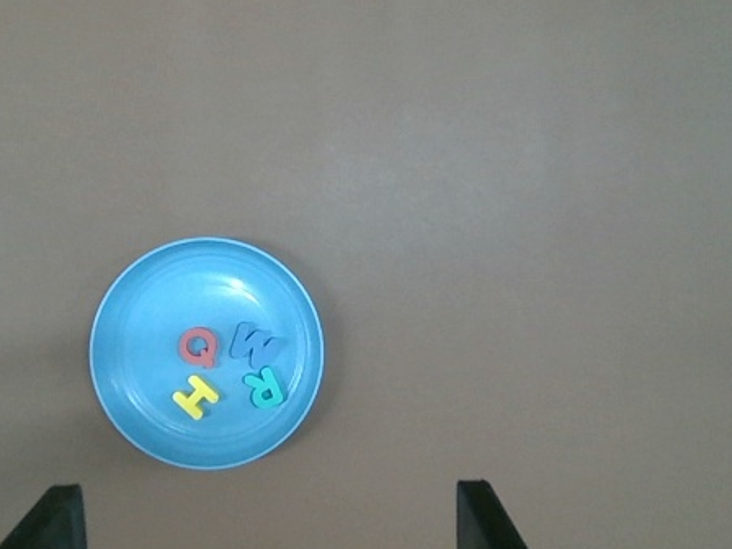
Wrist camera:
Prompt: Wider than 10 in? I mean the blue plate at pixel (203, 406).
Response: No

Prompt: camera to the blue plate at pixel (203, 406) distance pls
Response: 55.1 cm

